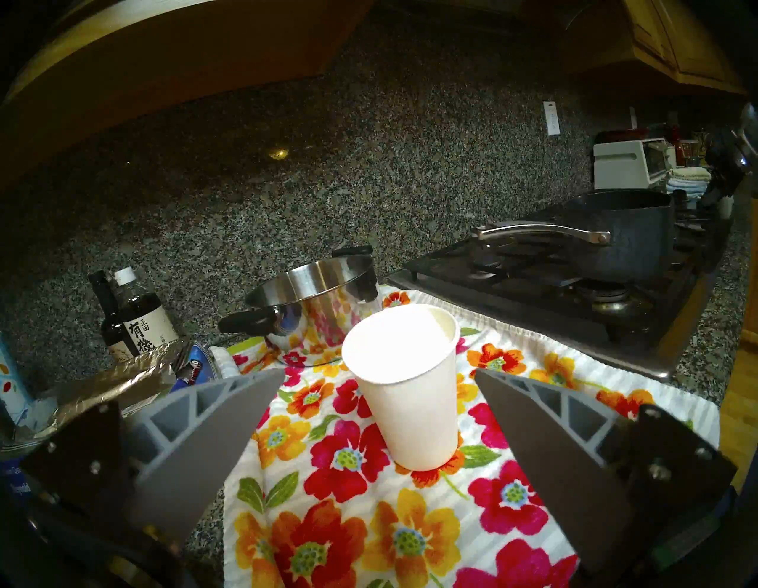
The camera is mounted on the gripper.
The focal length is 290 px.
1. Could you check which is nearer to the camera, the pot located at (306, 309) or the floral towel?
the floral towel
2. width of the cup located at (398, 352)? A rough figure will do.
65 mm
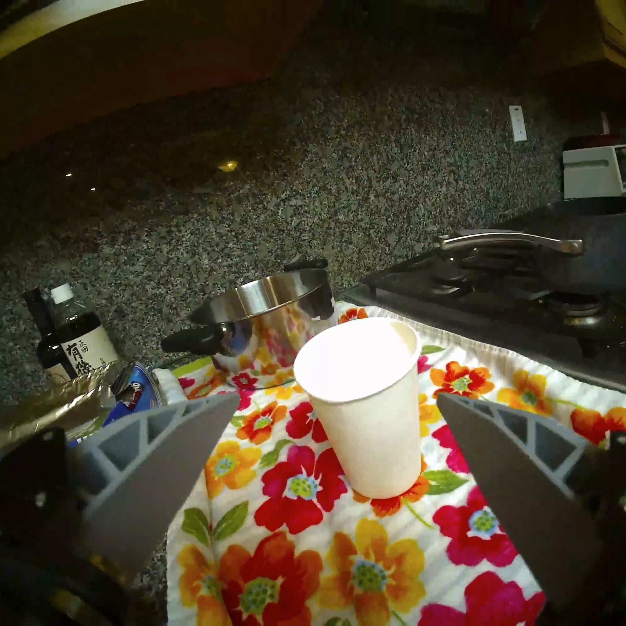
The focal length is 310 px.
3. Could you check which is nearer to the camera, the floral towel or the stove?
the floral towel
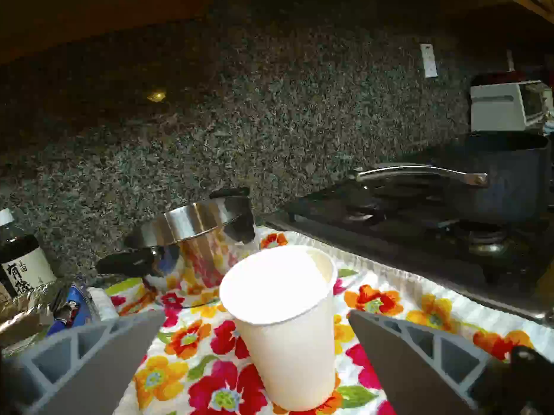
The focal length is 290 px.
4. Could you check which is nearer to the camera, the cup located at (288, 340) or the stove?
the cup
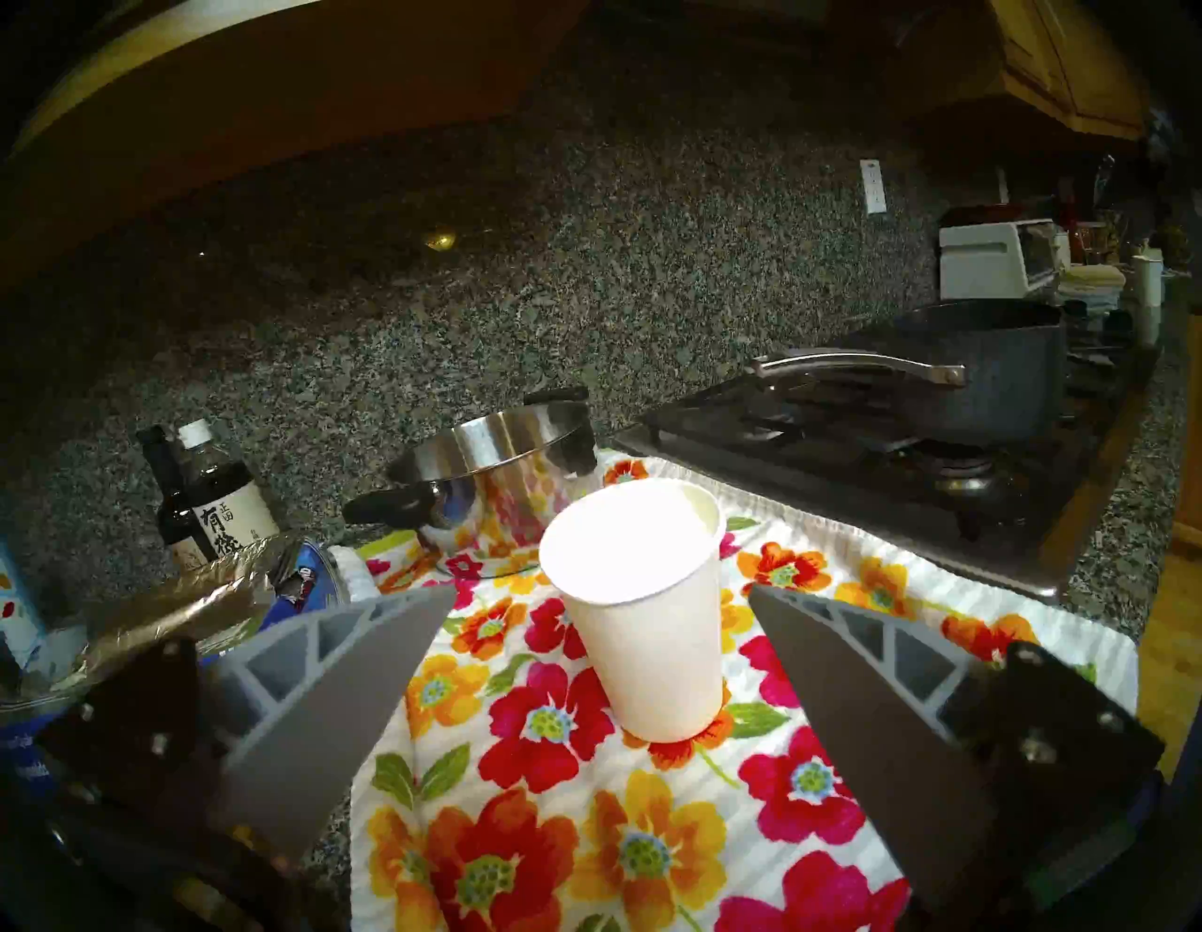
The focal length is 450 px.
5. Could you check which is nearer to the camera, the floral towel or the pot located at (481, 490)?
the floral towel
